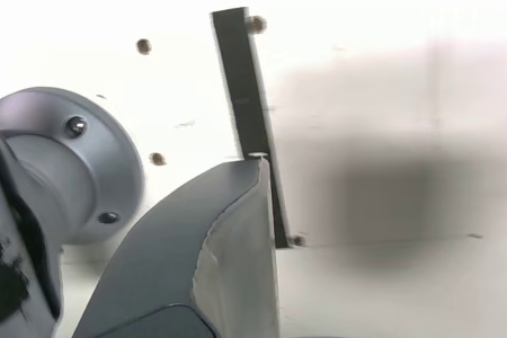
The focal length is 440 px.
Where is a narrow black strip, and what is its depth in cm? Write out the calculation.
Location: (240, 67)
Endpoints: (237, 132), (269, 125)
Size in the image = sqrt((269 - 237)^2 + (132 - 125)^2) = 33 px
True size ≈ 1.9 cm
Depth = focal length * true size / size in the image = 440 * 1.9 / 33 = 25.3 cm
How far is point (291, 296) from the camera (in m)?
0.313
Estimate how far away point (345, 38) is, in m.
0.227
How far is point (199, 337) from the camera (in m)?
0.070
